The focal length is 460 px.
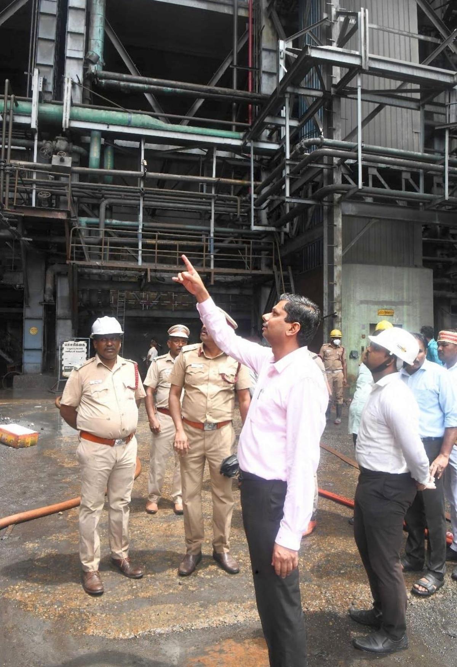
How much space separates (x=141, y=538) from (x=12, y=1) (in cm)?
1958

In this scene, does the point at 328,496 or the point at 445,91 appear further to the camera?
the point at 445,91

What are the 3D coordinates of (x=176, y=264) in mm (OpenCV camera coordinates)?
(-1778, -2382, 15766)

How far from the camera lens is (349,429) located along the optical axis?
4.70 m

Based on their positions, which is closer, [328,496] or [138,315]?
[328,496]

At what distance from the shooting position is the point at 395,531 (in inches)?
108

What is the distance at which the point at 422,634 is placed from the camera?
118 inches

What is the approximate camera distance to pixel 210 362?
156 inches

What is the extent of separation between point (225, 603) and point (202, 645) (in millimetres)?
474

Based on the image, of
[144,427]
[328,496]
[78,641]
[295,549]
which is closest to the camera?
[295,549]

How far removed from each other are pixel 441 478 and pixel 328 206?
8.97 meters

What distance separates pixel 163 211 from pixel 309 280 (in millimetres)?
7372

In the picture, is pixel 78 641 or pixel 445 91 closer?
pixel 78 641

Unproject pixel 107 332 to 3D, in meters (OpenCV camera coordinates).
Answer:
(-0.94, -0.01, 3.58)

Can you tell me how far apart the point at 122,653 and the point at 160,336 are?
15.9 metres

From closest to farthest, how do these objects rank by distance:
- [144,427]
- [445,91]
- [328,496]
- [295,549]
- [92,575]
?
[295,549], [92,575], [328,496], [144,427], [445,91]

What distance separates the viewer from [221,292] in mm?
16656

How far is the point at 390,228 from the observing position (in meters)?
13.4

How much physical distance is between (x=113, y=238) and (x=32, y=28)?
830 centimetres

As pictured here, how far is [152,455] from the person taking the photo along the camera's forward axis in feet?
16.7

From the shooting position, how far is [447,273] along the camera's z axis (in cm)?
1678

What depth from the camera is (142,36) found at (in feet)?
60.2

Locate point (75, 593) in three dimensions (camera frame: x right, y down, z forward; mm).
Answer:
(-1121, 1901, 3346)
